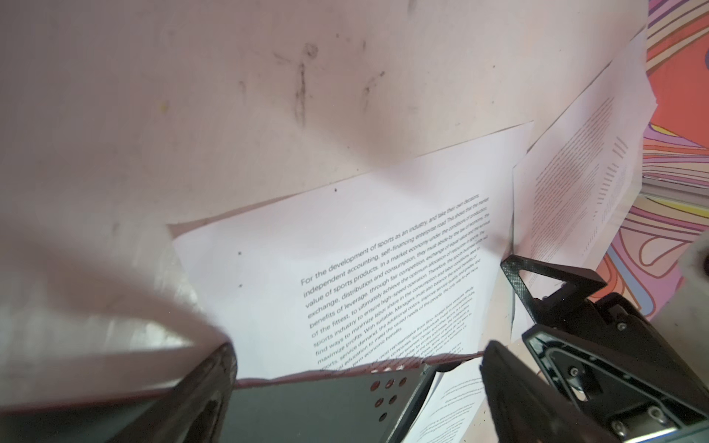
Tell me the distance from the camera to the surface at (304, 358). 12.3 cm
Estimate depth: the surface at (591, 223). 39.0 cm
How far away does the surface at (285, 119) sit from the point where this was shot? 7.9 cm
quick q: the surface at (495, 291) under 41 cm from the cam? yes
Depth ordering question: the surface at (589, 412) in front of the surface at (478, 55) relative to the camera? no
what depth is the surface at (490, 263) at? 21.3 cm
